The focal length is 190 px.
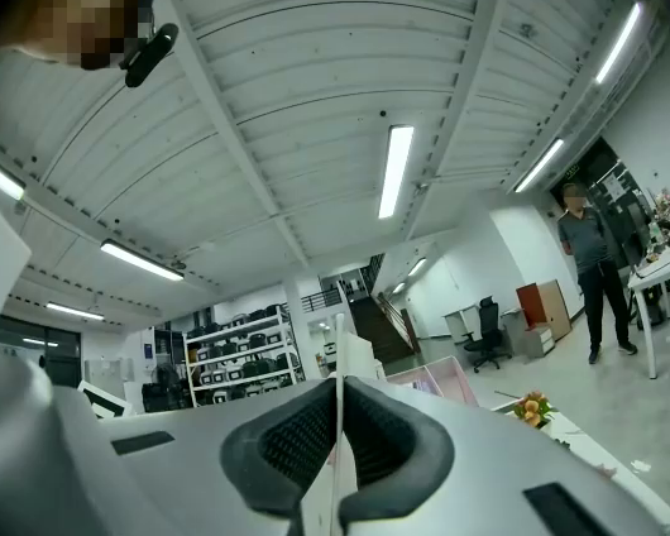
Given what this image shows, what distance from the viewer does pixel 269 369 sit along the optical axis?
2660 mm

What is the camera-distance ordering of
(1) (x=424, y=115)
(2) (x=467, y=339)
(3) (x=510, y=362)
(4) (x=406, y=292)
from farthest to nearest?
(4) (x=406, y=292) > (2) (x=467, y=339) > (3) (x=510, y=362) > (1) (x=424, y=115)

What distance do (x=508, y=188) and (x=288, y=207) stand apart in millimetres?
3873

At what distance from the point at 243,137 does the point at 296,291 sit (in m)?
2.58

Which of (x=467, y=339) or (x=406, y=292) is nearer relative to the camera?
(x=467, y=339)

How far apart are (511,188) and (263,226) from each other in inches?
167.91

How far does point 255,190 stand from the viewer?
5.639 ft

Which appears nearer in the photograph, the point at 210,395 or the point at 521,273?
the point at 521,273

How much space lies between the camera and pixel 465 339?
3.52 m

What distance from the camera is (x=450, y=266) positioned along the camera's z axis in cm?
404.7

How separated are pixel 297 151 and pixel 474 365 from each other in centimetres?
384.6

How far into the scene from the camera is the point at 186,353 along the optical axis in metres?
2.75

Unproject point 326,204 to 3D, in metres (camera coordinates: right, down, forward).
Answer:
(-0.109, -0.819, 2.402)

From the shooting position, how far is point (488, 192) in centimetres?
286.4

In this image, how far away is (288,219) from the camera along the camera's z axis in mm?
2534

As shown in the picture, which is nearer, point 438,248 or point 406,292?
point 438,248

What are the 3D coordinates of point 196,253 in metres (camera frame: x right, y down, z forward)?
(-2.053, -0.242, 2.519)

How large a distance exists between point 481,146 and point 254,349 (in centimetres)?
450.9

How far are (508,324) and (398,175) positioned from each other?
9.184ft

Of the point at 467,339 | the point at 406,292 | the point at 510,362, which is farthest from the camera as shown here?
the point at 406,292

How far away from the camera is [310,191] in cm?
219.4

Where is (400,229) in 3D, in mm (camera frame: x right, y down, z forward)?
(1265, -768, 3592)

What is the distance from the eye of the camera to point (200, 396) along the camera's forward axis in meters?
2.74
